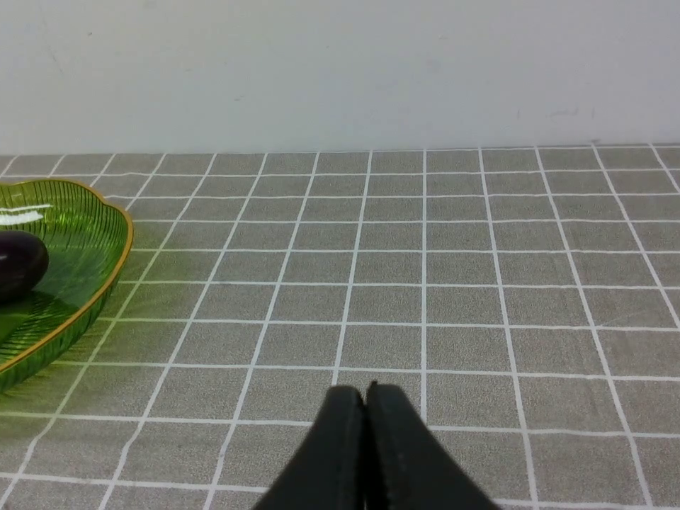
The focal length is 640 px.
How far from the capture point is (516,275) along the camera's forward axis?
40.7 cm

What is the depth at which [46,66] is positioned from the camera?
21.76 inches

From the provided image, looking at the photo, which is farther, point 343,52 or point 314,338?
point 343,52

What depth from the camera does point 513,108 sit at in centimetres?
54.1

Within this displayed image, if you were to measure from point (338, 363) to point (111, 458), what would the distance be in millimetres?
124

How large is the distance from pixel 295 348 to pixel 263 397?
3.9cm

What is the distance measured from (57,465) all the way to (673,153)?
1.613 ft

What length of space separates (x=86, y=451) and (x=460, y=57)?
393mm

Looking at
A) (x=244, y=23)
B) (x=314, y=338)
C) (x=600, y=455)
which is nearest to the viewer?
(x=600, y=455)

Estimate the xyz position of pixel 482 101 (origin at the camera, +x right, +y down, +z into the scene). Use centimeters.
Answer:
(11.9, -12.8, 54.0)

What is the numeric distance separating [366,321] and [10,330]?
0.21 meters

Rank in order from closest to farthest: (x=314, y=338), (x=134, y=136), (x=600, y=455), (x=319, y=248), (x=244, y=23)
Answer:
(x=600, y=455), (x=314, y=338), (x=319, y=248), (x=244, y=23), (x=134, y=136)

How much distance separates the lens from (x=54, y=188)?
467mm

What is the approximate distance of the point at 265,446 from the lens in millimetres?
311

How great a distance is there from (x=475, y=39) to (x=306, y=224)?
19.9 centimetres

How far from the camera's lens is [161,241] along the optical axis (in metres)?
0.47

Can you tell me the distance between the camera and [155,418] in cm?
33.1

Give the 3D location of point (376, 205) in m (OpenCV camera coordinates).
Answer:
(0.028, -0.038, 0.493)

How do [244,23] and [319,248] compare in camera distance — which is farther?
[244,23]

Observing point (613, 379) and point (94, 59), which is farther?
point (94, 59)

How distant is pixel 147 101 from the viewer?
22.25 inches

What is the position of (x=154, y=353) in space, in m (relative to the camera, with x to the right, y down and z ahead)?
(-0.107, 0.057, 0.373)

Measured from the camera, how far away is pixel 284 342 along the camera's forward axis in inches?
14.66
